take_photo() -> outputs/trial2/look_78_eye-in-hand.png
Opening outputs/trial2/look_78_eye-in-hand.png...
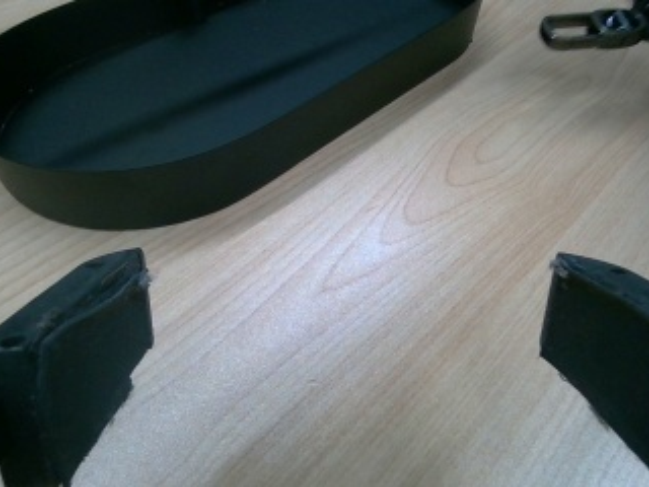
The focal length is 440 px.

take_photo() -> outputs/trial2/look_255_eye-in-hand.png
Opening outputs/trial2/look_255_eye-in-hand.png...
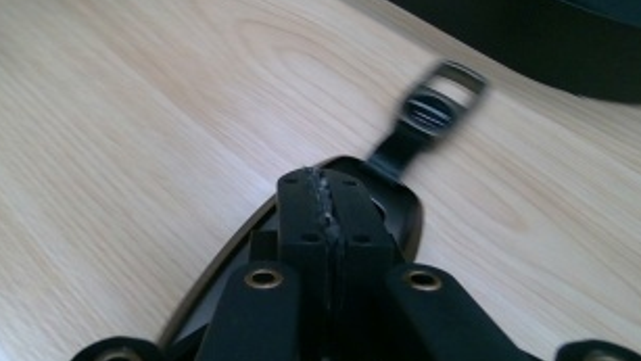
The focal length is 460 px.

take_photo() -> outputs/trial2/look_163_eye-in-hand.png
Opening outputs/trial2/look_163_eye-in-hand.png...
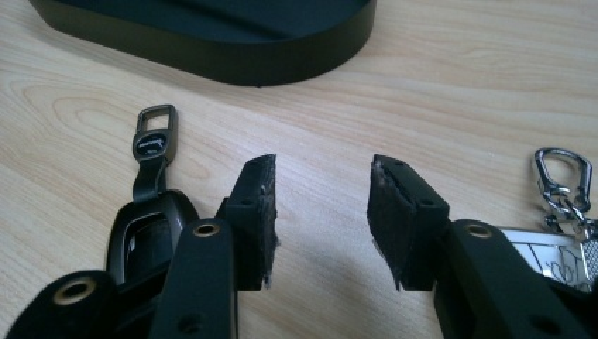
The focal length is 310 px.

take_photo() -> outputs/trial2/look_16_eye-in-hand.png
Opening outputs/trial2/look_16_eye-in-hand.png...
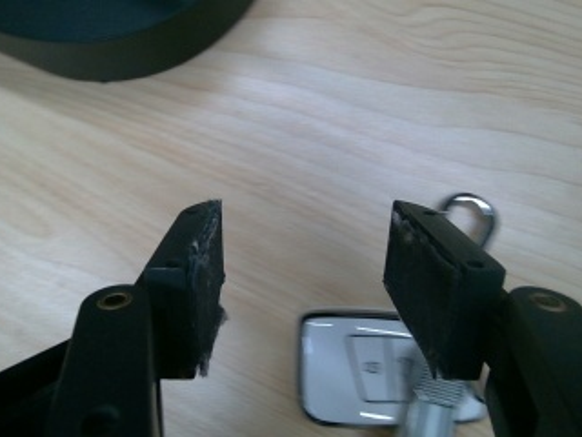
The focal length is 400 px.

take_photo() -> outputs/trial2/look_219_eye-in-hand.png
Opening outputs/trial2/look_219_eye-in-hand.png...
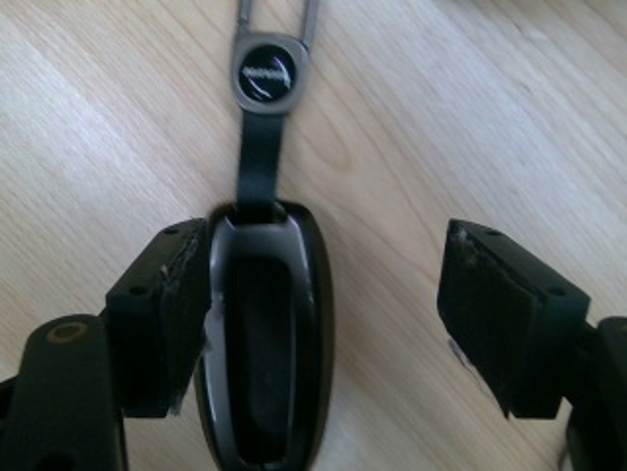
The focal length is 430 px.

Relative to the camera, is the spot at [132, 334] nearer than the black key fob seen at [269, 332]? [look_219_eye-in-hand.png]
Yep
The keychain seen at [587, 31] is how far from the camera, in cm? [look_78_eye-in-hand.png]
20.4 centimetres
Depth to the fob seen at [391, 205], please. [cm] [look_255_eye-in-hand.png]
11.8 centimetres
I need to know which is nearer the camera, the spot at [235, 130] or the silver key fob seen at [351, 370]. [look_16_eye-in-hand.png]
The silver key fob seen at [351, 370]
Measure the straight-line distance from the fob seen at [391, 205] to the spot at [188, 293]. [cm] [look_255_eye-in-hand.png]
5.6 centimetres
